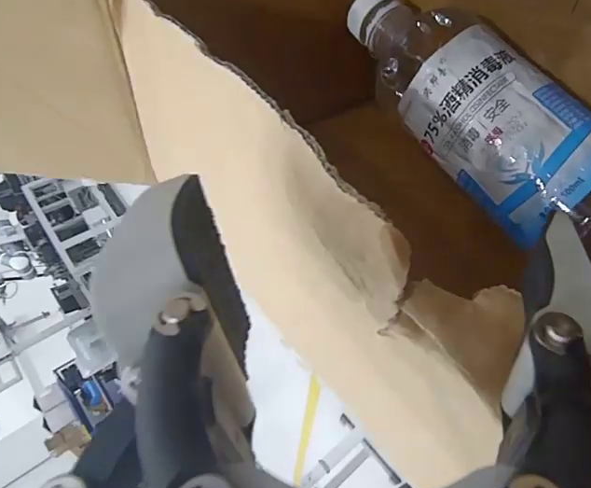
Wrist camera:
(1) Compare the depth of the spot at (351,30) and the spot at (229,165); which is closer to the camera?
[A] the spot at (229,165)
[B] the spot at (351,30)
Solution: A
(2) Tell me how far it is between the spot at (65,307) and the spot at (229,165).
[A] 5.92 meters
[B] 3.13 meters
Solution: A
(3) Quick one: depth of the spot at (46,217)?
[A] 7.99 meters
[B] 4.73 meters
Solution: B
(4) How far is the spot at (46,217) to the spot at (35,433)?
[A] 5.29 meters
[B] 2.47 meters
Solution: B
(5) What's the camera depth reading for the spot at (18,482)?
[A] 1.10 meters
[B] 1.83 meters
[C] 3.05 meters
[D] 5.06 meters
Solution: D
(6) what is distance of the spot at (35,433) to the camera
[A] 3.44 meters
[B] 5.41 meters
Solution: B
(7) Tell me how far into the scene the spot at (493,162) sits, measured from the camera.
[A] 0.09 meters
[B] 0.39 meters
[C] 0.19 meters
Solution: C
